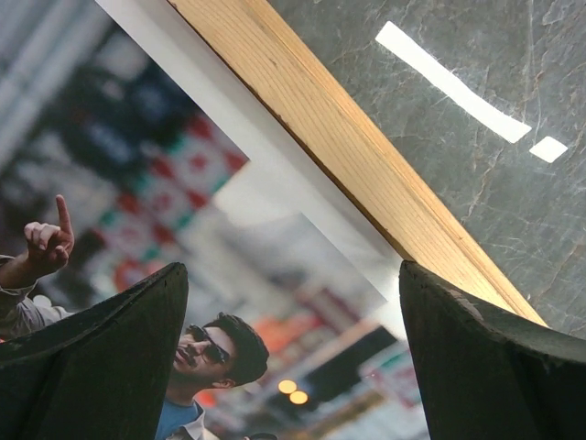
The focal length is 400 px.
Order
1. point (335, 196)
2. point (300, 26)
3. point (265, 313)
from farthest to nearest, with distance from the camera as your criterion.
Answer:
point (265, 313) → point (335, 196) → point (300, 26)

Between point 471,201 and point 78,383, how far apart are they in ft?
0.452

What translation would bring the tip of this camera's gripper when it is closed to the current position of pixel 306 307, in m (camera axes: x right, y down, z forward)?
(0.006, 0.018, 0.019)

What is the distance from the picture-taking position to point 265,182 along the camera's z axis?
0.147 m

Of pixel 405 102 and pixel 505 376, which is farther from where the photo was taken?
pixel 405 102

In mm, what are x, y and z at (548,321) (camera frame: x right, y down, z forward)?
(112, 44, 171)

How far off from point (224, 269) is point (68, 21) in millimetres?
102

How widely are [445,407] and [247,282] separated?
0.088 meters

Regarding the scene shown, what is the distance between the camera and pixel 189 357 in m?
0.181

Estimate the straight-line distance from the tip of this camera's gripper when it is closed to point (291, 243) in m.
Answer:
0.012

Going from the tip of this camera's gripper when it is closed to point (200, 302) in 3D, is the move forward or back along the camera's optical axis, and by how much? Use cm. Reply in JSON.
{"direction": "forward", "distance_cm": 2.0}

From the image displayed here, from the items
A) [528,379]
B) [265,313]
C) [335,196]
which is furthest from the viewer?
[265,313]

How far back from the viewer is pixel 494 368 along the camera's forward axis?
77 mm

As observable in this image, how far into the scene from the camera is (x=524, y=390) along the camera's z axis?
0.218 feet

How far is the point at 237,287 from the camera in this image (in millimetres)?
165

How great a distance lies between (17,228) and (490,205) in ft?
0.611

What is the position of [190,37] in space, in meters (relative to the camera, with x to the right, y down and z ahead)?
(-0.033, -0.060, 0.129)

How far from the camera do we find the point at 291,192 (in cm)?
14.8

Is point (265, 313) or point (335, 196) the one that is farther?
point (265, 313)

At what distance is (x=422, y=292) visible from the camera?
0.121 metres

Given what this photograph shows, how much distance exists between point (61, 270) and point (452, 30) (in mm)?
174

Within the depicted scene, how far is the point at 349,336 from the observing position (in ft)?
0.569

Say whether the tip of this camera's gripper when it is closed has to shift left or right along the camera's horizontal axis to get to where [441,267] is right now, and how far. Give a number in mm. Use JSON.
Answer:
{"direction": "right", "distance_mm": 60}

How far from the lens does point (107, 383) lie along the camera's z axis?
86mm

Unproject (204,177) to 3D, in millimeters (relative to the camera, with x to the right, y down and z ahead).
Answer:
(-33, -16, 147)

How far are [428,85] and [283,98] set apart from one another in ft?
0.163
